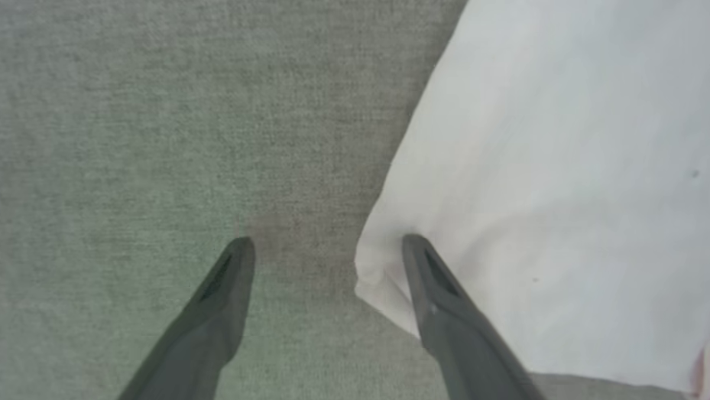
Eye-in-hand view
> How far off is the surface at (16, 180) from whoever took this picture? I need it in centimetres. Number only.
10
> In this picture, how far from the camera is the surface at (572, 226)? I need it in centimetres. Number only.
10
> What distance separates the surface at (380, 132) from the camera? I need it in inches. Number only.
4
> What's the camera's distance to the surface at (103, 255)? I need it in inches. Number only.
4
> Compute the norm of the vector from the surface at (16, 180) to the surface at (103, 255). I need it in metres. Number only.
0.03
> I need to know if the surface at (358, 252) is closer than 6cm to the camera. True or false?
false
